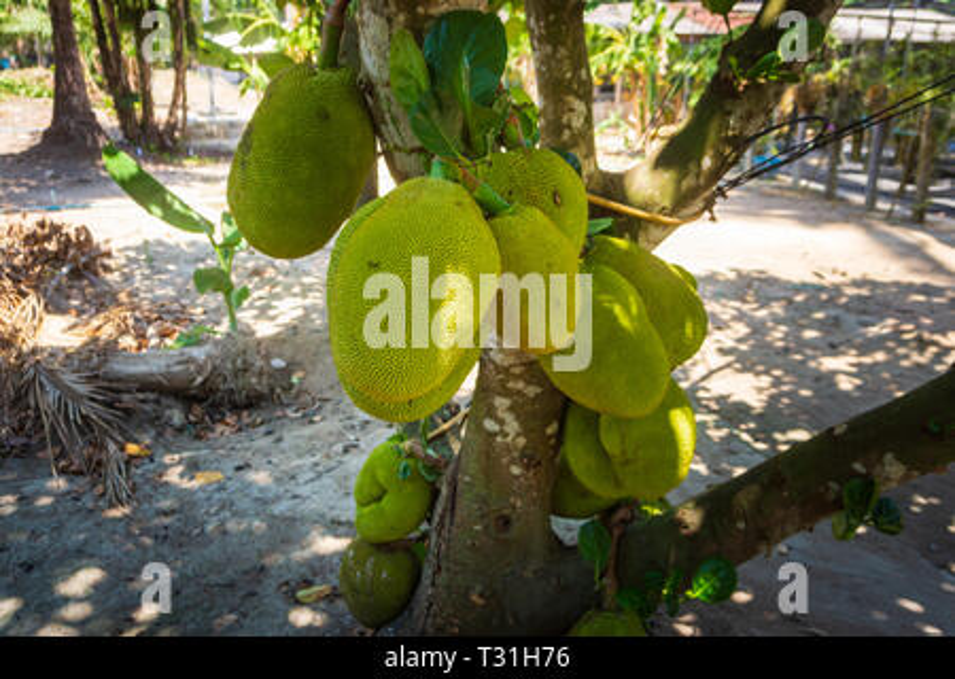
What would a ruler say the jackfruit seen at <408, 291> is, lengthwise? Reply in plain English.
About 35 centimeters, I think.

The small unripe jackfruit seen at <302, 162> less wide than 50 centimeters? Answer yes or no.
Yes

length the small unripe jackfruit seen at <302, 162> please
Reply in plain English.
My estimate is 36 centimeters.

